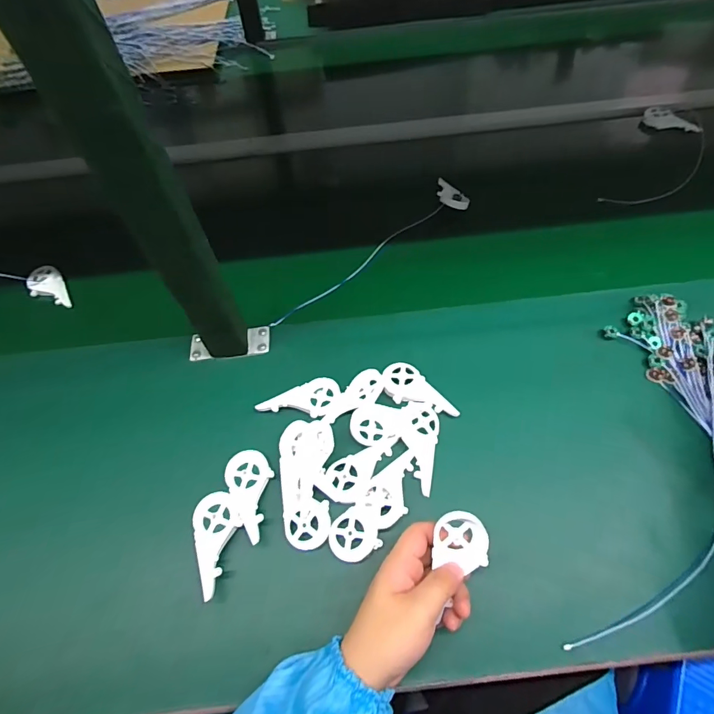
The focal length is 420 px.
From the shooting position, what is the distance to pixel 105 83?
0.863ft

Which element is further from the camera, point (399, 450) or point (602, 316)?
point (602, 316)

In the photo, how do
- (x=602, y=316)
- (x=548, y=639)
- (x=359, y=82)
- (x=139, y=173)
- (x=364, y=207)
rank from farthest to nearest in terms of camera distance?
(x=364, y=207) → (x=359, y=82) → (x=602, y=316) → (x=548, y=639) → (x=139, y=173)

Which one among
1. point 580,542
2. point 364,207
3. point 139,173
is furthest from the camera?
point 364,207

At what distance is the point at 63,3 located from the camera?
0.23 m

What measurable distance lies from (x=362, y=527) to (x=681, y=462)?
335 millimetres

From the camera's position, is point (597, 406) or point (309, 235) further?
point (309, 235)

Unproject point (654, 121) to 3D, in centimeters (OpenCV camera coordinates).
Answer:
(53.7, -42.5, 75.8)

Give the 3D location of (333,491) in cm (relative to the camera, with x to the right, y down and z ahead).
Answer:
(-2.4, 13.4, 41.8)

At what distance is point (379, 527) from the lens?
0.40 metres

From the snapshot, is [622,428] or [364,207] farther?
[364,207]

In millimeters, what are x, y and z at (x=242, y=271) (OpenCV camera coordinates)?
(-141, -105, 516)

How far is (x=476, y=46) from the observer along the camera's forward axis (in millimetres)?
1147

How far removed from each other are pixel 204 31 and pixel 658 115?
3.297 ft

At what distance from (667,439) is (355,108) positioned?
1.19 meters

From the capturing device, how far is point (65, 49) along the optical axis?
24.6cm

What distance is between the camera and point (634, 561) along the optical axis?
1.300ft

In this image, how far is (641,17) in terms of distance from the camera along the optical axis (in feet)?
3.65

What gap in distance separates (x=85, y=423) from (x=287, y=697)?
0.61 meters

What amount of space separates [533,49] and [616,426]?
1177 mm

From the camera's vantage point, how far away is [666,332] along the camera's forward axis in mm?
497

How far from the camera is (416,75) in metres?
1.21

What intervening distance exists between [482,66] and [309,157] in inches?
21.87
